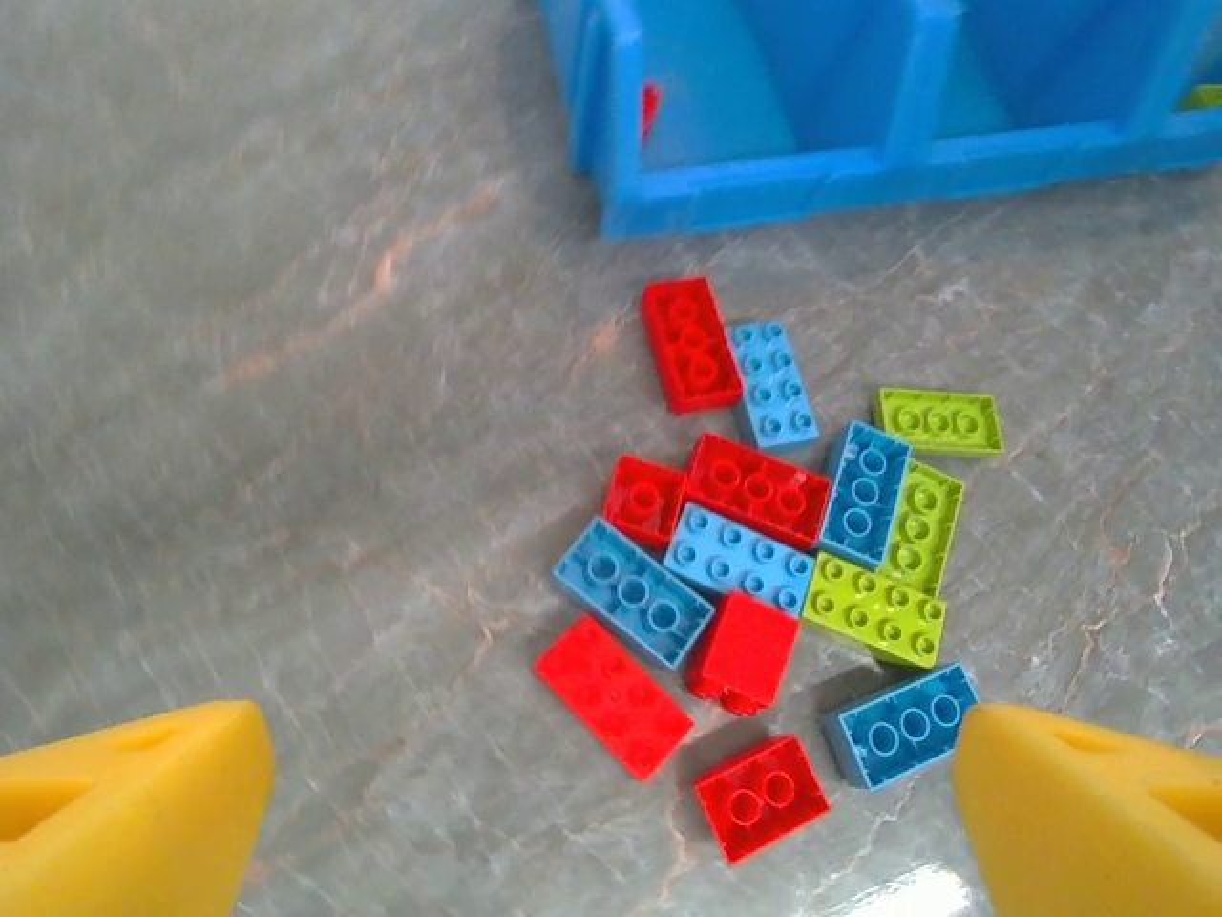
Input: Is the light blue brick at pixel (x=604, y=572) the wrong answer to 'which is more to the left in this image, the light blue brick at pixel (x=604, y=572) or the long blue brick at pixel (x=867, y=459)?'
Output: no
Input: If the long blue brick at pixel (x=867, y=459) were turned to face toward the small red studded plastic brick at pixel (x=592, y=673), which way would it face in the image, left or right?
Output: left
